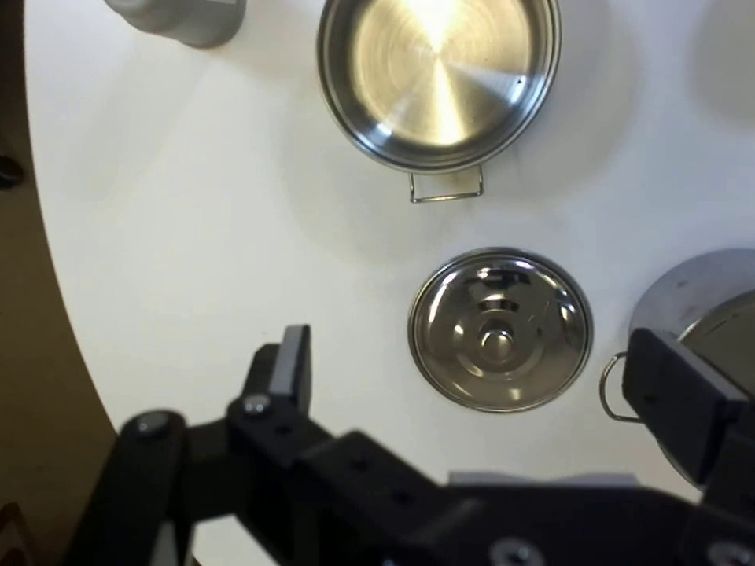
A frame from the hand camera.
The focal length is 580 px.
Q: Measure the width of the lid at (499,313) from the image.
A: Roughly 0.094 meters.
